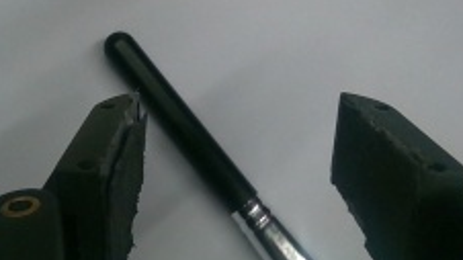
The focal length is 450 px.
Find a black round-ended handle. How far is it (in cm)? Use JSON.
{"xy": [205, 154], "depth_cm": 14.9}
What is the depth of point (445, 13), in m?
0.197
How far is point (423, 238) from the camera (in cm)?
7.2
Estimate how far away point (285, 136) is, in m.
0.164
